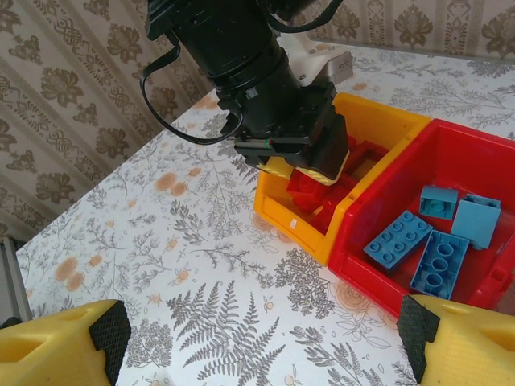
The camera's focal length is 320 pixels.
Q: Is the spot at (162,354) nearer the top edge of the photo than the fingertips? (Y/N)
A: N
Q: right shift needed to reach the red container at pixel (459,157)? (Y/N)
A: Y
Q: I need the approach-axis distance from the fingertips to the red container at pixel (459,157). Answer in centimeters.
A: 23 centimeters
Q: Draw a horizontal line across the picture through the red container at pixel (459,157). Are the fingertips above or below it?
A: below
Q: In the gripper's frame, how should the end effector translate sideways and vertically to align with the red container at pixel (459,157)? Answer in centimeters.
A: 20 centimeters right and 3 centimeters down
